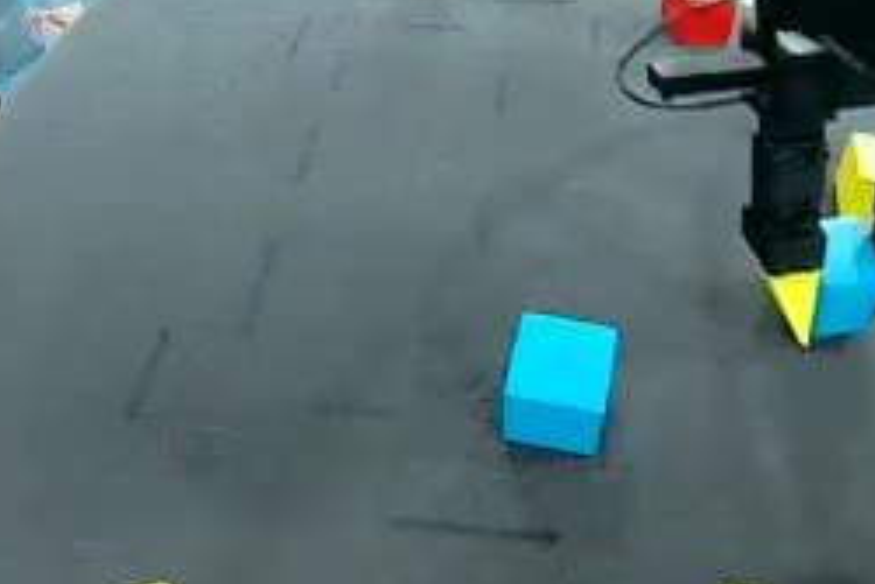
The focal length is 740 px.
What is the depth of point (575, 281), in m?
0.27
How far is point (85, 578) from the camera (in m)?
0.21
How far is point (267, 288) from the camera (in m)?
0.28
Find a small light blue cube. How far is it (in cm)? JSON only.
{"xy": [561, 358], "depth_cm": 21.8}
